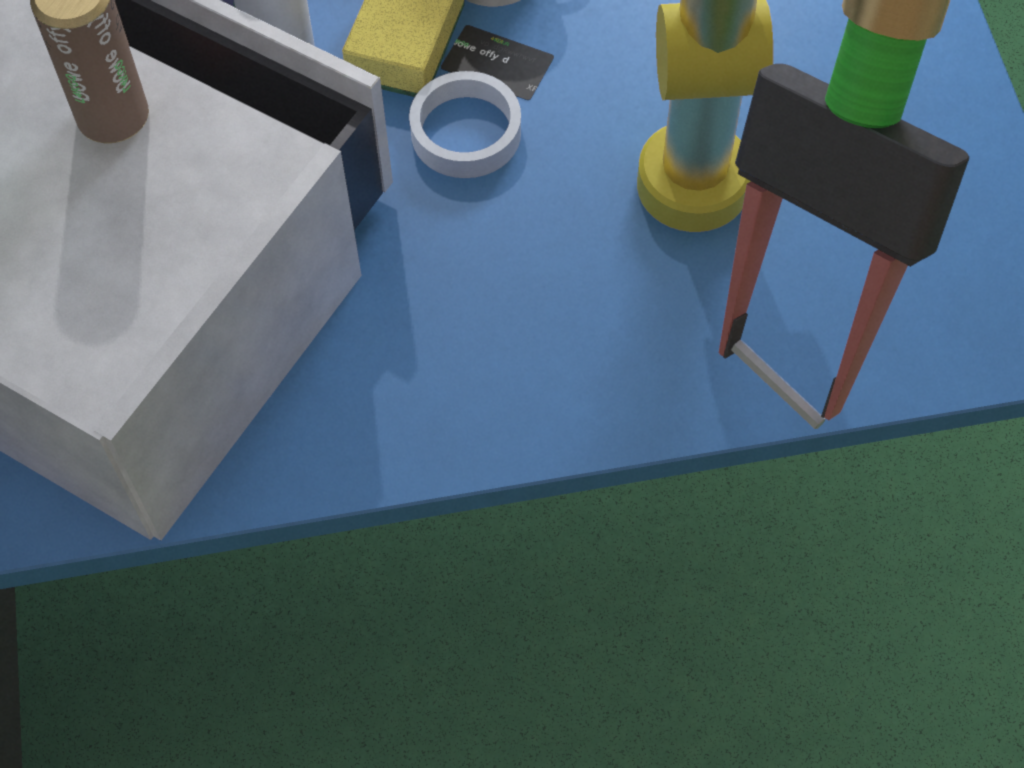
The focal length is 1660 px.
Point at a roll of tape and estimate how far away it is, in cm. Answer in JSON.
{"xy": [460, 89], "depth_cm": 141.9}
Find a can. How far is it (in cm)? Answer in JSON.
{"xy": [93, 66], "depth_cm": 112.3}
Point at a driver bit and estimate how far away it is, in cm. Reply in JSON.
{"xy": [778, 384], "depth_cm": 103.8}
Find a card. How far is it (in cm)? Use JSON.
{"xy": [499, 60], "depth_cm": 144.6}
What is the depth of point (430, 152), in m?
1.373
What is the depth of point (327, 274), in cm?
128.1
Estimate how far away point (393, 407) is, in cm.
128.8
